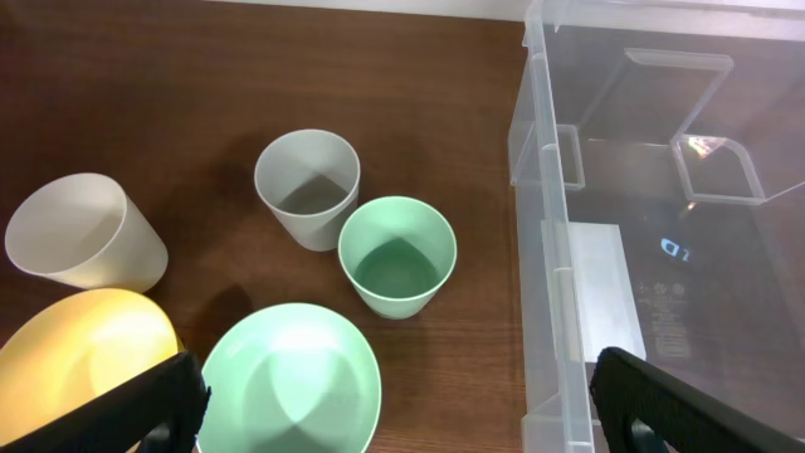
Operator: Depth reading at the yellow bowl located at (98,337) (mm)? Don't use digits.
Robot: Three hundred twelve millimetres
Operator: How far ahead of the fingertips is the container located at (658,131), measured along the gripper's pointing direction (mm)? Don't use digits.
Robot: Three hundred thirty-nine millimetres
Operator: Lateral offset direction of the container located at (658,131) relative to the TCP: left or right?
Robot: Right
